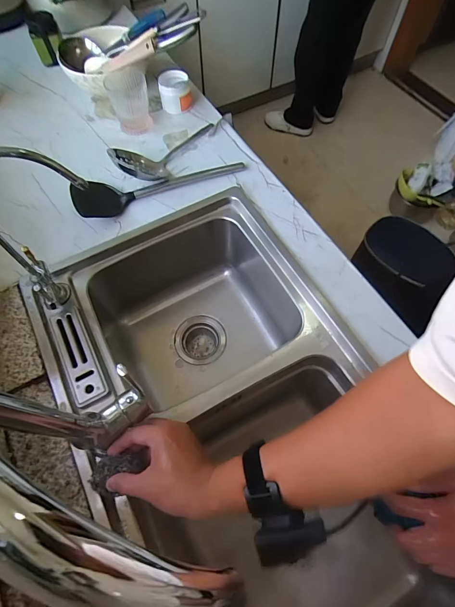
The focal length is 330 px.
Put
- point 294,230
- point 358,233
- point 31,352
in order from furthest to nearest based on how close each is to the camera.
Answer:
point 358,233, point 294,230, point 31,352

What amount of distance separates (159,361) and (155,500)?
48.4 cm

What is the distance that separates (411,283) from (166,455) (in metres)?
1.100

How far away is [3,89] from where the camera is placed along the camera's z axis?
870 millimetres

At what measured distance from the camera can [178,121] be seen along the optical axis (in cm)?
76.5

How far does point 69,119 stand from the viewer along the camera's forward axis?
809mm

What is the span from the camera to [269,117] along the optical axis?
6.129ft

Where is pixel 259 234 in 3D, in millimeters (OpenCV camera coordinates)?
(59, -124, 596)

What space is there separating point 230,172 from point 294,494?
1.899 feet

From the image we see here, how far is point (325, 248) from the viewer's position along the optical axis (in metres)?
0.582

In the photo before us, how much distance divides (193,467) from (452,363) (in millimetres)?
270

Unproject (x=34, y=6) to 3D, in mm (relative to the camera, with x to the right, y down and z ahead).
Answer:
(-584, -900, 998)

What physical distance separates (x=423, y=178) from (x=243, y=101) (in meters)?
1.045

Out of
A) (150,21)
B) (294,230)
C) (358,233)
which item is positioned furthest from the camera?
(358,233)

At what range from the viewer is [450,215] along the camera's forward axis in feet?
4.882

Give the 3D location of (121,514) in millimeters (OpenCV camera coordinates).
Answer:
(-134, 267, 416)

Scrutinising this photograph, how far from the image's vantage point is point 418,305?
1.105 meters

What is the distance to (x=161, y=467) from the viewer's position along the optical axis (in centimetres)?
35.9

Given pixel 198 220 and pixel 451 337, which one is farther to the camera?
pixel 198 220

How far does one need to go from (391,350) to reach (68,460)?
481 millimetres

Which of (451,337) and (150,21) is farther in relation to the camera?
(150,21)

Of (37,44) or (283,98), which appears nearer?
(37,44)

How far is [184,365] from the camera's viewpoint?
681 millimetres
